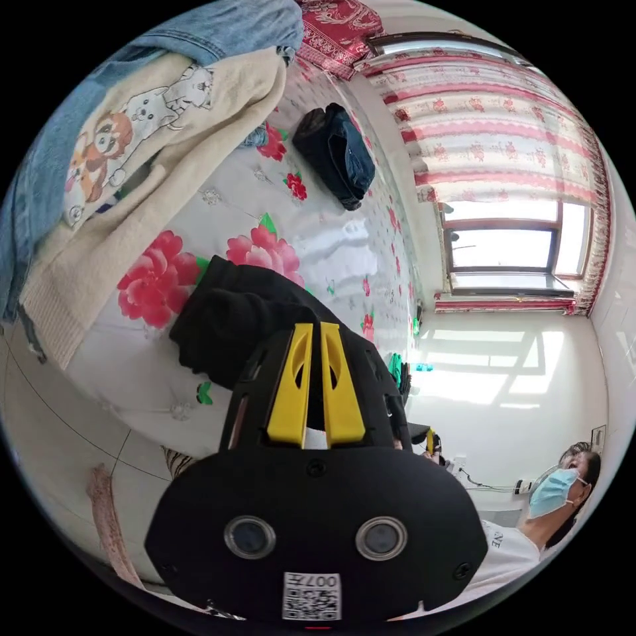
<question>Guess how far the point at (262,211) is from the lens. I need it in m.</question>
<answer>The point at (262,211) appears at a camera distance of 0.376 m.</answer>
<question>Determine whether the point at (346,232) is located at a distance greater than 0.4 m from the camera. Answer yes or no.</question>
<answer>Yes.</answer>
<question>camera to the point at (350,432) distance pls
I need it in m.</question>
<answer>The camera is separated from the point at (350,432) by 0.061 m.</answer>
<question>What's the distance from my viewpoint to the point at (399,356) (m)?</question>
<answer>The camera's distance to the point at (399,356) comes out to 1.269 m.</answer>
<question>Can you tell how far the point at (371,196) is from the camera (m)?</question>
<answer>The camera's distance to the point at (371,196) comes out to 1.021 m.</answer>
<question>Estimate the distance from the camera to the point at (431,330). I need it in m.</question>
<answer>From the lens, the point at (431,330) is about 2.389 m away.</answer>
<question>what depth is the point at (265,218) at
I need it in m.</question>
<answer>Measured from the camera, the point at (265,218) is 0.388 m away.</answer>
